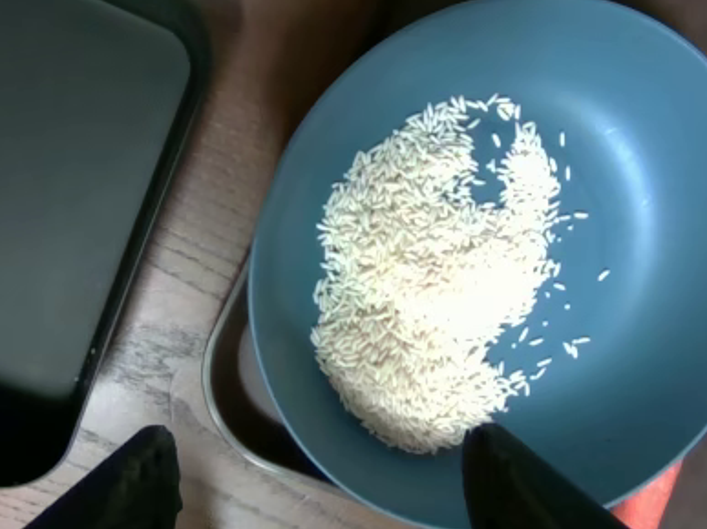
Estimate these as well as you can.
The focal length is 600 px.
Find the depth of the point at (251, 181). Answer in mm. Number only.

239

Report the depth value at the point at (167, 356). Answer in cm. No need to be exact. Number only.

25

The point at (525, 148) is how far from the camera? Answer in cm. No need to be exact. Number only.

25

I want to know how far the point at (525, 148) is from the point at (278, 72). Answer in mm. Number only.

107

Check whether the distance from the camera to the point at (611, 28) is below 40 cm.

Yep

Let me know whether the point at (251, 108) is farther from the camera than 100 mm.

Yep

